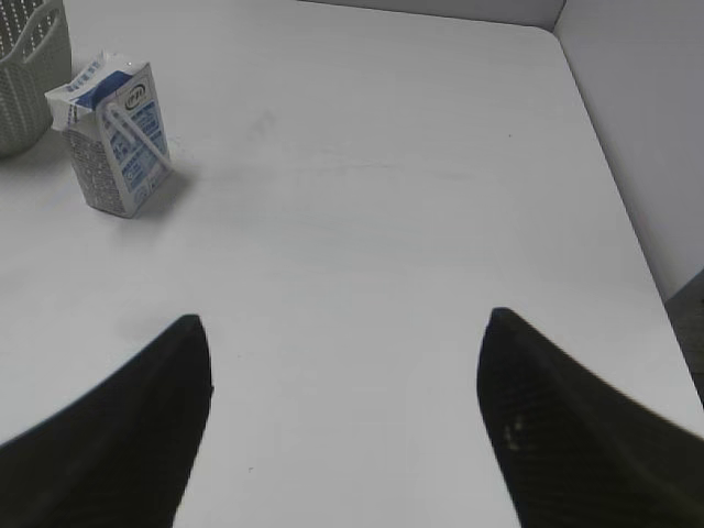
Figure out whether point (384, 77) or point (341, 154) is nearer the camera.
point (341, 154)
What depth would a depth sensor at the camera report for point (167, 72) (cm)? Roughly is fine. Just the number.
55
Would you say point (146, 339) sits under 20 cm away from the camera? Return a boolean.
False
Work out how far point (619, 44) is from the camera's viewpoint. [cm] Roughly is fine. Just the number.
56
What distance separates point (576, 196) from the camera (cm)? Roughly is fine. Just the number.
50
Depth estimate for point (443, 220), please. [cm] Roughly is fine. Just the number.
46
